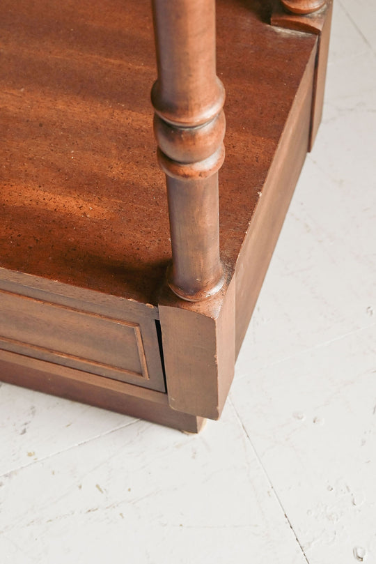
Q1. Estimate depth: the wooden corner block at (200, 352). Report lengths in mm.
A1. The camera is 1208mm from the wooden corner block at (200, 352).

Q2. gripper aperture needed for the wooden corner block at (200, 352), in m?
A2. Looks like 0.074m.

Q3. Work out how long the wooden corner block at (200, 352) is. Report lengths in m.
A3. 0.120m end to end.

